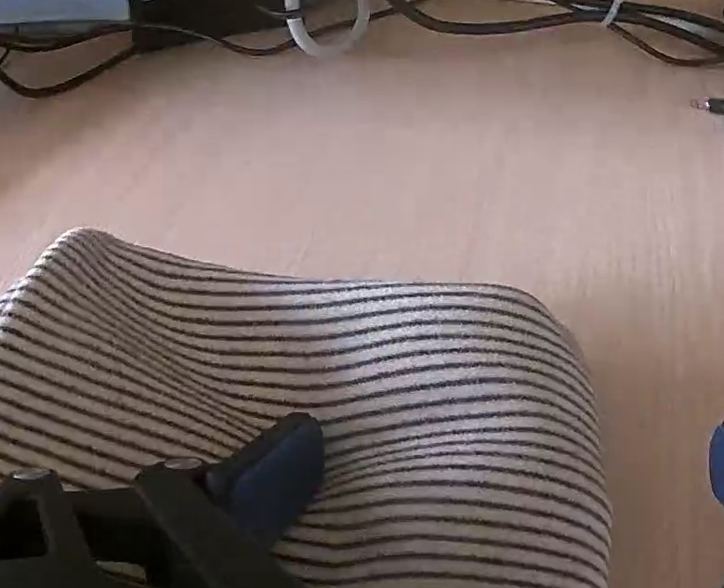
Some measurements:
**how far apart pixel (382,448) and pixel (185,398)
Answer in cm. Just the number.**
4.2

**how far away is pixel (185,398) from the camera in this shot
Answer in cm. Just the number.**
13.8

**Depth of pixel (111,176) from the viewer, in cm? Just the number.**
30.9

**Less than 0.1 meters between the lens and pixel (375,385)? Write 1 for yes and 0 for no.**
0

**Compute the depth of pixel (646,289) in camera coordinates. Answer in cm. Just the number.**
23.0

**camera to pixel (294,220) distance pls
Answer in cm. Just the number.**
27.3

